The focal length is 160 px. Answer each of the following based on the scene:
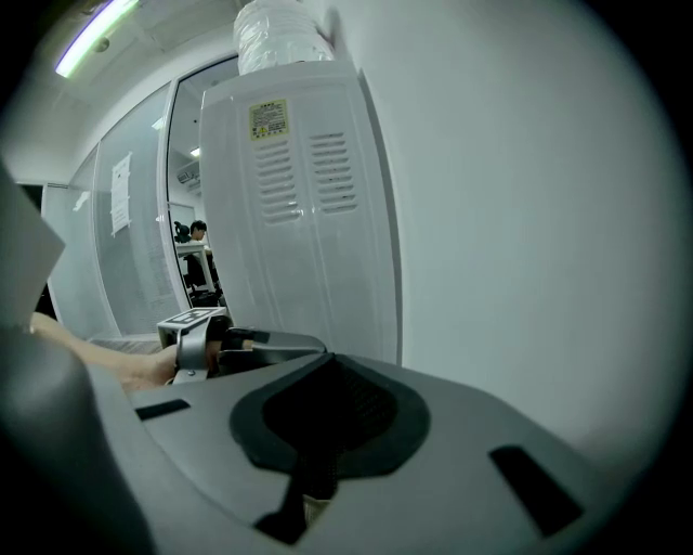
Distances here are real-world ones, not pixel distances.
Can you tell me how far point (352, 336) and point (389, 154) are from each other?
10.86 inches

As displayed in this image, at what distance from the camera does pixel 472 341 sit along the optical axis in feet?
0.38

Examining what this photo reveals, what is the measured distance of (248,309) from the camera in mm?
223

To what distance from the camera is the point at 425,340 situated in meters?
0.20

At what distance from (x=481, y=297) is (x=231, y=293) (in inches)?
11.44

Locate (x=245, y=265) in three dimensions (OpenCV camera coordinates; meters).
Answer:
(-0.131, -0.016, 0.208)

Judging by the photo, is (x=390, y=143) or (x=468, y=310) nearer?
(x=468, y=310)

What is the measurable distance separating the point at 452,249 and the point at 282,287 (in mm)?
206

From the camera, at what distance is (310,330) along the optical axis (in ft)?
0.80

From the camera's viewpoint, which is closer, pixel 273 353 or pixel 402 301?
pixel 273 353

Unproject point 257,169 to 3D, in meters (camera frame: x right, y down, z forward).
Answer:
(-0.109, -0.140, 0.179)

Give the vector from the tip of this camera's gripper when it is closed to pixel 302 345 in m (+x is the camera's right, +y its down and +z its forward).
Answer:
(-0.033, 0.021, 0.060)

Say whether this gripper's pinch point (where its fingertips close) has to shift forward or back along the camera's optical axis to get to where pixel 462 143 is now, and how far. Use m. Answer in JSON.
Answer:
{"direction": "back", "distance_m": 0.022}

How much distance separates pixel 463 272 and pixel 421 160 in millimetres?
117

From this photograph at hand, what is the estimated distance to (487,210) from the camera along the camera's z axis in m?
0.09

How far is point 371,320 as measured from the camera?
0.827 feet

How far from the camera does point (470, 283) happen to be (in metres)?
0.11

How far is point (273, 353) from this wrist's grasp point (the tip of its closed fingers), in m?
0.08

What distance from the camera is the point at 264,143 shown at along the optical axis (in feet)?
0.56

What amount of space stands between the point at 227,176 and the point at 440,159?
249 mm

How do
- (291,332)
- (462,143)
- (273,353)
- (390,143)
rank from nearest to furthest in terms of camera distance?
(462,143) → (273,353) → (390,143) → (291,332)

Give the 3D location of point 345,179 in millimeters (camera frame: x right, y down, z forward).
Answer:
(7, -127, 197)

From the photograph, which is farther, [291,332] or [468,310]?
[291,332]

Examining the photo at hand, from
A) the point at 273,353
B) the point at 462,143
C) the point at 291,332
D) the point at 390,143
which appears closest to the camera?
the point at 462,143

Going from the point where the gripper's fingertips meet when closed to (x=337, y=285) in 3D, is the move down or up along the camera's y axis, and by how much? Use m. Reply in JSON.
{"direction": "up", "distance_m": 0.040}

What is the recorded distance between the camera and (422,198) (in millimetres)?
153

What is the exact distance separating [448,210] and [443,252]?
39 mm
